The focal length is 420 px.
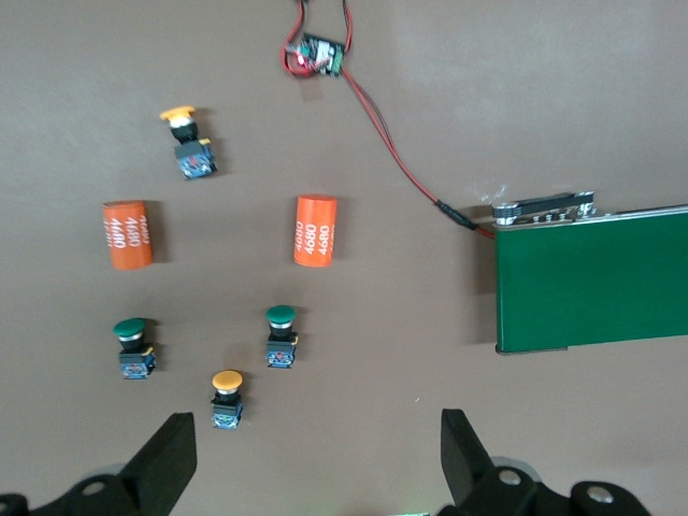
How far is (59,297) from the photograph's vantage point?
563 mm

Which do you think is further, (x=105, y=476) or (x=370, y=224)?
(x=370, y=224)

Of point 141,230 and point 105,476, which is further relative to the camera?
point 141,230

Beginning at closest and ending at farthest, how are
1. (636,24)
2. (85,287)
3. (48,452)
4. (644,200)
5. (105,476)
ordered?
1. (105,476)
2. (636,24)
3. (644,200)
4. (85,287)
5. (48,452)

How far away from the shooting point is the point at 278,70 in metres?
0.48

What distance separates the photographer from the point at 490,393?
23.20 inches

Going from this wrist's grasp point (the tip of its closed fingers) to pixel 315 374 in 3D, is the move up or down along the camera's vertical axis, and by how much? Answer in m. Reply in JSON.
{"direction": "down", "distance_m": 0.096}

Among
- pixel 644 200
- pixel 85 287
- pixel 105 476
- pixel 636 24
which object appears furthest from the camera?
pixel 85 287

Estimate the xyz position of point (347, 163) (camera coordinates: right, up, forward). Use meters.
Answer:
(0.000, 0.120, 0.506)

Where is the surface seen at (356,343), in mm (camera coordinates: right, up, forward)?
(12, -111, 573)

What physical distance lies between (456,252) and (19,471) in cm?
74.0

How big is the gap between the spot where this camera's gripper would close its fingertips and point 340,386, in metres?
0.44

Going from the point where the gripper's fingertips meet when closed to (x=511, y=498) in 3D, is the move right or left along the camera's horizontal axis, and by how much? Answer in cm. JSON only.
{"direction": "right", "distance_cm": 4.9}

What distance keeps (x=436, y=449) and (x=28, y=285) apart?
2.035 ft

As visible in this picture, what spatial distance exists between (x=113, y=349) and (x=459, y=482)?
0.59m

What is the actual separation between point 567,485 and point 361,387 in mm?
358

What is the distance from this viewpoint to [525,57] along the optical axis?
1.538 ft

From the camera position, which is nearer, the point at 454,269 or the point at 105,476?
the point at 105,476

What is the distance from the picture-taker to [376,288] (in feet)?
1.80

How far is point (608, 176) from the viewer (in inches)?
19.79

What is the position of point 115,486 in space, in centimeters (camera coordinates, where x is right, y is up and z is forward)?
(-5.8, -5.6, 10.4)

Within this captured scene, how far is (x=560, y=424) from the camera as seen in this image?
0.60 meters

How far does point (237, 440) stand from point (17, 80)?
0.55m

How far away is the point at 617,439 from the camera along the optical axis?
606mm

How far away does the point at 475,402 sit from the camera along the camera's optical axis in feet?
1.95

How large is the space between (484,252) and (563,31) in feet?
0.86

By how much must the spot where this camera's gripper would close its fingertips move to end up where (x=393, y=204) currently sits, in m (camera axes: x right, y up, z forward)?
(0.068, 0.134, 0.354)
